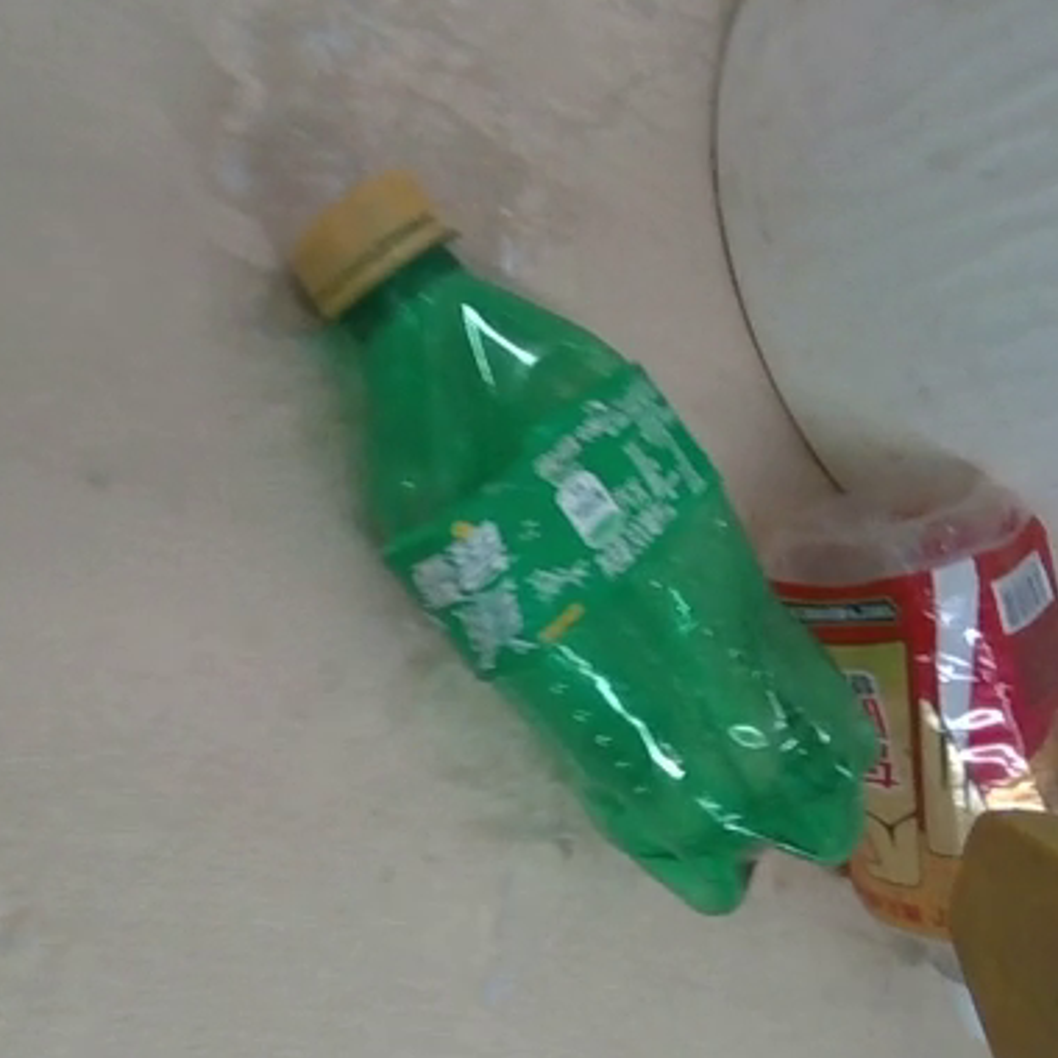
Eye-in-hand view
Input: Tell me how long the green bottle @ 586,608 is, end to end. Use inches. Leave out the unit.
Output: 6
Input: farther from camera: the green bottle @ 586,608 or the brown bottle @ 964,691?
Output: brown bottle
